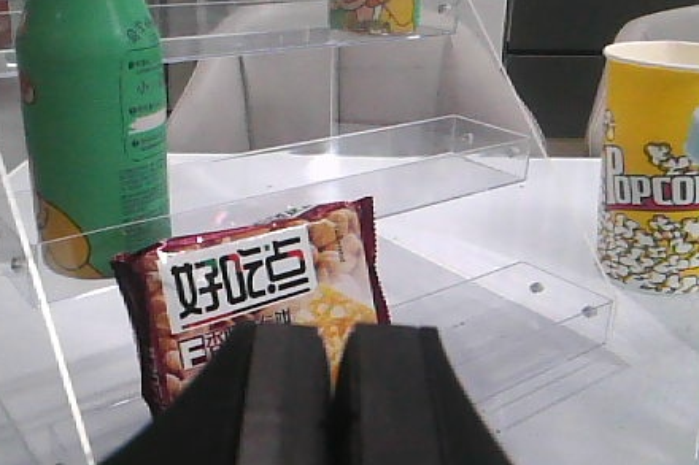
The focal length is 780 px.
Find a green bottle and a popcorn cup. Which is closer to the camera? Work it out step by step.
Green bottle: at (89, 51), depth ≈ 34.3 cm
Popcorn cup: at (661, 202), depth ≈ 57.0 cm
Comparison: 34.3 < 57.0
Answer: green bottle
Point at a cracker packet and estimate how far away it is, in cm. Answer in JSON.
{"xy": [297, 269], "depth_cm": 38.4}
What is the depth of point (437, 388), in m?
0.097
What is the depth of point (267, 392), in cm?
9.4
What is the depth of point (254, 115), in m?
1.072
